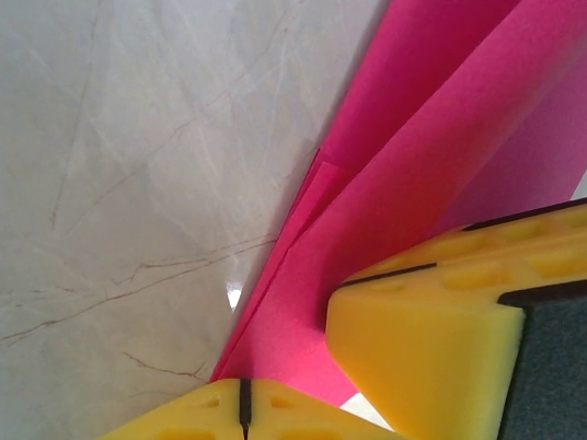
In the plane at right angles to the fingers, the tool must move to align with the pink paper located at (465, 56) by 45 mm right and 68 mm up.
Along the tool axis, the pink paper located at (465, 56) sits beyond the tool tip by 27 mm.
